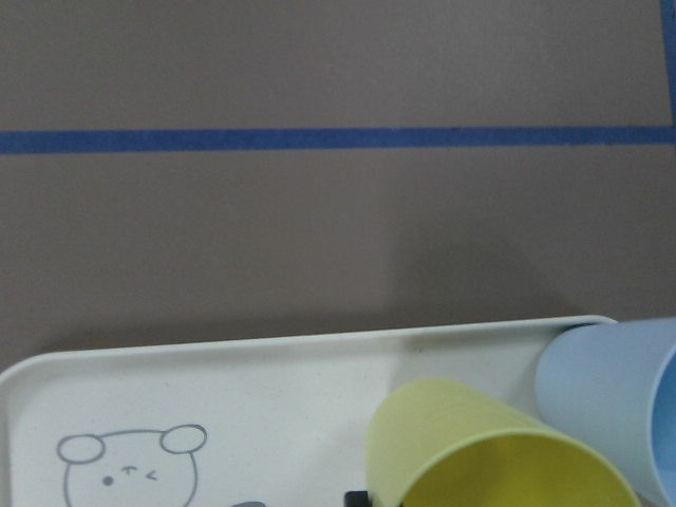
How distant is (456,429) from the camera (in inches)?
6.79

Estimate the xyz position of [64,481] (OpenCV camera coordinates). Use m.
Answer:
(-0.112, 0.092, 0.200)

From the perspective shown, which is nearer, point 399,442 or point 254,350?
point 399,442

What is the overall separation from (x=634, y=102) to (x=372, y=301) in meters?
0.18

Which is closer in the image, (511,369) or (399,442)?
(399,442)

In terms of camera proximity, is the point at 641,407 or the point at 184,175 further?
the point at 184,175

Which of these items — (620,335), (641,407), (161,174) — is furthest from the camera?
(161,174)

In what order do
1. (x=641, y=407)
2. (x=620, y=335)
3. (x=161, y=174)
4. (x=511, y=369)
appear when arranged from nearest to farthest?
(x=641, y=407), (x=620, y=335), (x=161, y=174), (x=511, y=369)

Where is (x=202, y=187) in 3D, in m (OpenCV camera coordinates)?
(-0.061, -0.031, 0.222)

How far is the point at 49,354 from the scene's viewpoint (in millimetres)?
197

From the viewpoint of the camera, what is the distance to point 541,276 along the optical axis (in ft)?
0.82

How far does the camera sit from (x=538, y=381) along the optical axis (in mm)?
238

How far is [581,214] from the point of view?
25.7 centimetres

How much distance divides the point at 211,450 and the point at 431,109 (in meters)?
0.19

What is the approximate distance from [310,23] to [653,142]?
195 millimetres

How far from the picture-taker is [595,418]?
0.615ft

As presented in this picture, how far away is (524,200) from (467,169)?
0.112 feet

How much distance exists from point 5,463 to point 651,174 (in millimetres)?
337

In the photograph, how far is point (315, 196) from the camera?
9.09 inches

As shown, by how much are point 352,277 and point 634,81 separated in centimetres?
19.2

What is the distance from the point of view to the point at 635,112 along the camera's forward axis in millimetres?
267

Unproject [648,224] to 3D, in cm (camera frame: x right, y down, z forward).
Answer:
(16.7, -1.7, 26.4)

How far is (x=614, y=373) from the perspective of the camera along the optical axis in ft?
0.60
